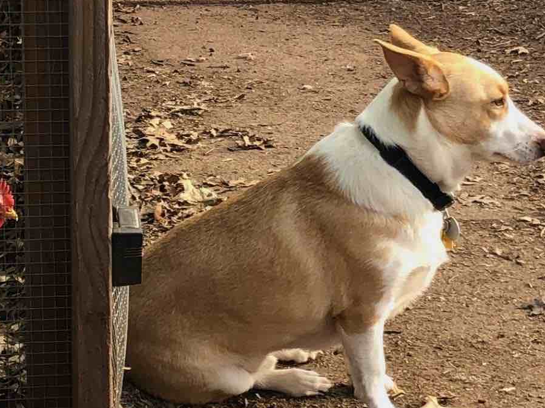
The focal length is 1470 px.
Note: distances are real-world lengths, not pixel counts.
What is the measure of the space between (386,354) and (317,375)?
30 centimetres

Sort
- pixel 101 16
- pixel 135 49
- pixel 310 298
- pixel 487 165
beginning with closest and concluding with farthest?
pixel 101 16 → pixel 310 298 → pixel 487 165 → pixel 135 49

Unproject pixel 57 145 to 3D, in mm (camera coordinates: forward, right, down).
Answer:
(3026, -444, -120)

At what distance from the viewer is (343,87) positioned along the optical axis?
7.31 metres

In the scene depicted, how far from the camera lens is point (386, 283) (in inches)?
160

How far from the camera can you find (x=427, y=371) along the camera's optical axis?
15.1 ft

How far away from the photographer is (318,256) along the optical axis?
410 cm

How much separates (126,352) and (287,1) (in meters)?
4.98

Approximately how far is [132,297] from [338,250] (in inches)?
24.6

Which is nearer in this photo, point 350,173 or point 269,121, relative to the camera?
point 350,173

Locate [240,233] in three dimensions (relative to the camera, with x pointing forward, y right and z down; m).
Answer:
(4.21, -0.09, 0.09)

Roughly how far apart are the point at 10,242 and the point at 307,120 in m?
2.22

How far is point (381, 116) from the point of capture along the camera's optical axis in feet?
13.6

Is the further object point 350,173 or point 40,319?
point 350,173

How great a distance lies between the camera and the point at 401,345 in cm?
479

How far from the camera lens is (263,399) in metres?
4.42

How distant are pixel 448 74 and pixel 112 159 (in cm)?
122

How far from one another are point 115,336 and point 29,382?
0.36 meters

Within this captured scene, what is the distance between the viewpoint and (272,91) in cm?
727

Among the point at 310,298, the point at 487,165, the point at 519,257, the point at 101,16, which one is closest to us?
the point at 101,16

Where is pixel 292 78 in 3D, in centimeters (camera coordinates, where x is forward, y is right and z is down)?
(747, 10, -63)

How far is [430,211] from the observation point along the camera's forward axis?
13.6 ft

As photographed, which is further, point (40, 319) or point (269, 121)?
point (269, 121)
